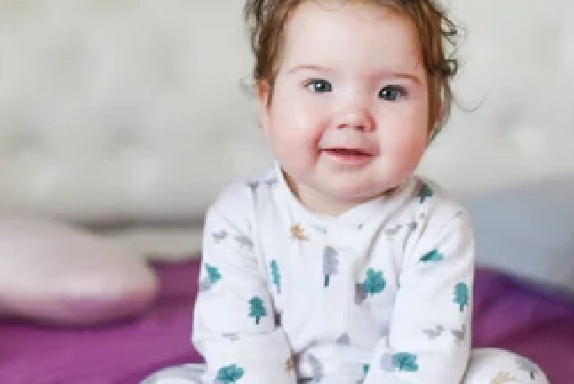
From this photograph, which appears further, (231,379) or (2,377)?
(2,377)

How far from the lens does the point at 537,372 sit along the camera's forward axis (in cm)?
108

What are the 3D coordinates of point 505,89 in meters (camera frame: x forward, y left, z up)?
(2.14, -0.46, 0.21)

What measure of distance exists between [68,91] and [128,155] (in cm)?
18

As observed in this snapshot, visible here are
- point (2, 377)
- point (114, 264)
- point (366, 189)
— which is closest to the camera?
point (366, 189)

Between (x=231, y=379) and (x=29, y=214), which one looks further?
(x=29, y=214)

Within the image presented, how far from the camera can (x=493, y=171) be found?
2.18m

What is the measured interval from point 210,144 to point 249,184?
101 cm

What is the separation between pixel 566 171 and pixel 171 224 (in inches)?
33.5

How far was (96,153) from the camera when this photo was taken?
215 centimetres

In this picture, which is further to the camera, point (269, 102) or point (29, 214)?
point (29, 214)

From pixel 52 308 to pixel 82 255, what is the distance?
0.10 m

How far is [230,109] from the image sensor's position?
214 cm

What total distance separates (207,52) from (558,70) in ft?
2.43

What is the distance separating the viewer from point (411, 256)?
1082mm

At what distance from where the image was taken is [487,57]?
2134mm

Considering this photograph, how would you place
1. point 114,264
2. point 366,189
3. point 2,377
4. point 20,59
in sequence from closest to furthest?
point 366,189, point 2,377, point 114,264, point 20,59

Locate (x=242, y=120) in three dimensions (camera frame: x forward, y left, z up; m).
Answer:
(2.14, 0.09, 0.15)

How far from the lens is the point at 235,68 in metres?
2.12

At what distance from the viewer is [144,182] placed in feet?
7.09

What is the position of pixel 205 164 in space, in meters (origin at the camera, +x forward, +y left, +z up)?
(2.15, 0.17, 0.06)

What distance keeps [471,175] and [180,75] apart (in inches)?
25.4

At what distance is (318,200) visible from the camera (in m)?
1.11
